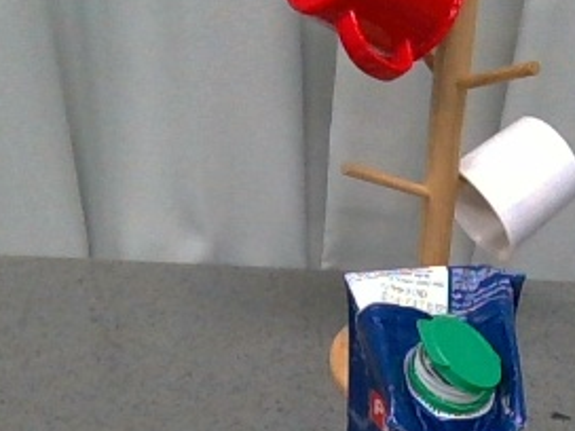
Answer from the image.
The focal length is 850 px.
Can you tell how far the wooden mug tree seen at (455, 79) is from the camera? (Unit: cm) No need to be exact.
Answer: ~49 centimetres.
Estimate the distance from the camera to pixel (521, 104). (Unit: cm) No need to be exact.
Answer: ~64 centimetres.
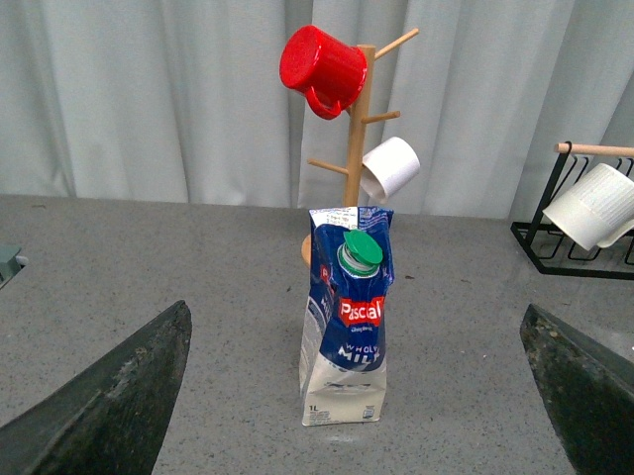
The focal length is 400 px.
Can you tell how far the milk seen at (346, 317) is from the camera? (Unit: cm) No need to be exact.
Answer: ~27 centimetres.
Estimate the distance from the camera to pixel (189, 112). (Unit: cm) No need to be exact.
Answer: ~64 centimetres.
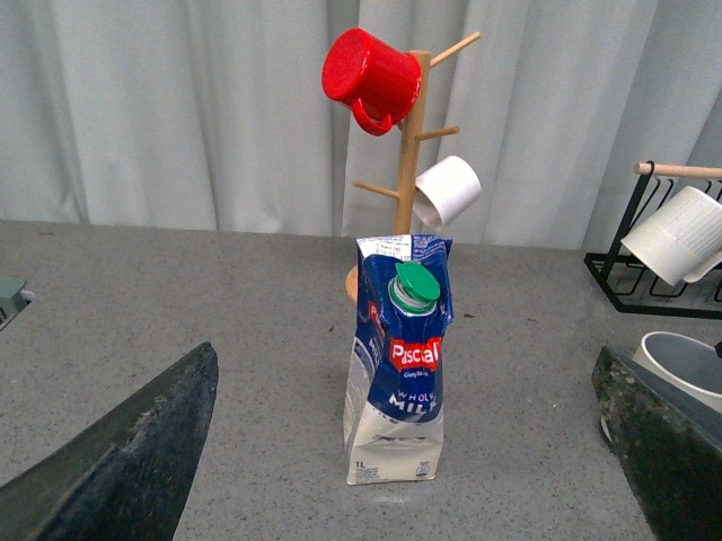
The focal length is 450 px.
Can you tell how far the ribbed white mug seen at (683, 231) is from the camera? (Unit: cm) No need to be exact.
Answer: ~51 centimetres.
Estimate the distance from the camera to the black rack seen at (607, 267). (Unit: cm) No need to be exact.
Answer: ~63 centimetres.
